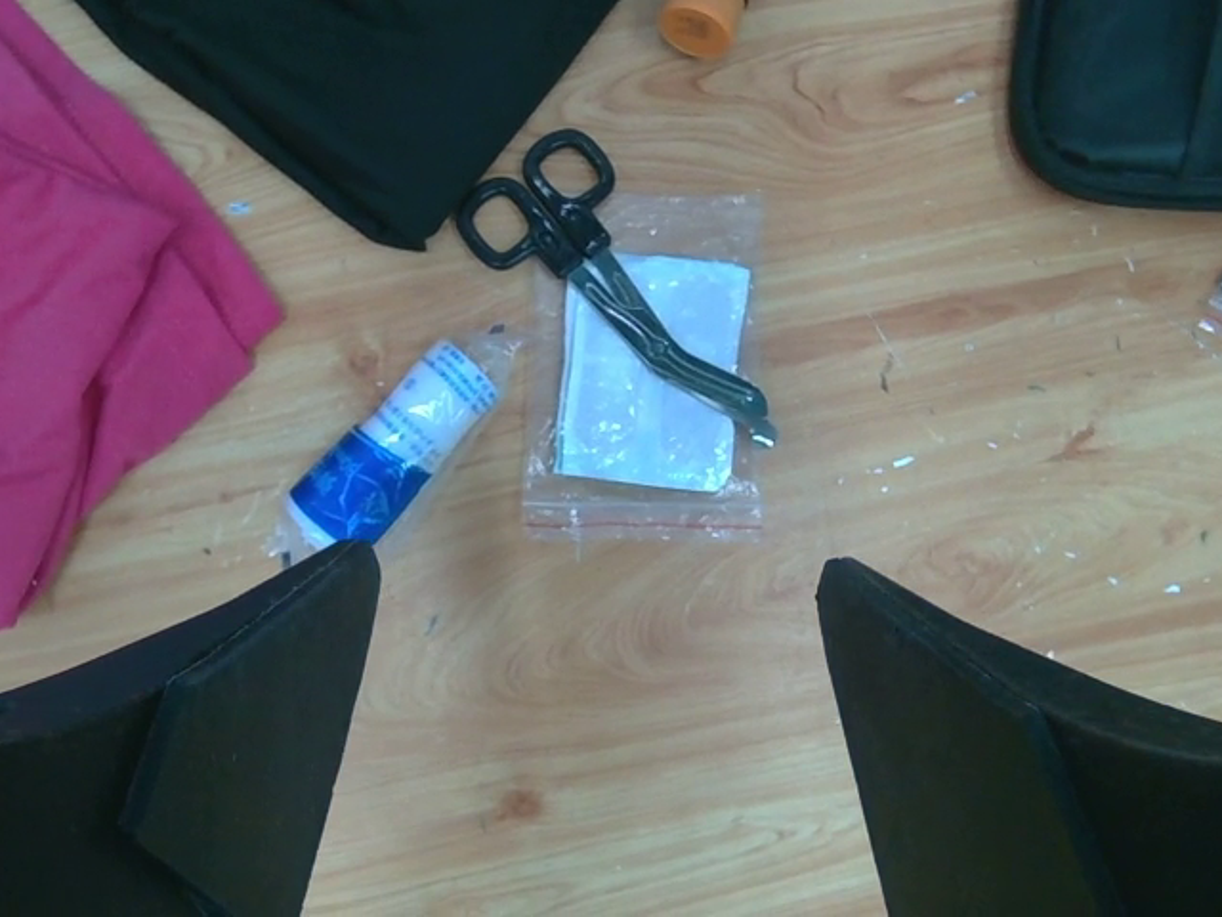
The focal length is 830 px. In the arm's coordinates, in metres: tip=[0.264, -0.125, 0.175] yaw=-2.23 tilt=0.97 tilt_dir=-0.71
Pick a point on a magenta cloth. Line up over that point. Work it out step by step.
Magenta cloth: pixel (25, 304)
Where the gripper would land: (564, 556)
Error right in the picture: about -0.186 m
Error up in the picture: about 0.081 m
Picture right, in the arm's axes = (cos(yaw), sin(yaw)) = (cos(-2.23), sin(-2.23)) = (-0.612, -0.790)
Picture up, in the arm's axes = (-sin(yaw), cos(yaw)) = (0.790, -0.612)
Move = error right * picture right + error up * picture up = -0.186 * (-0.612, -0.790) + 0.081 * (0.790, -0.612) = (0.178, 0.097) m
Target = tip + move = (0.264, -0.125) + (0.178, 0.097) = (0.442, -0.028) m
Distance to move = sqrt(0.178^2 + 0.097^2) = 0.203 m
Lined up before the move (within 0.02 m)? 0.203 >= 0.02, so no
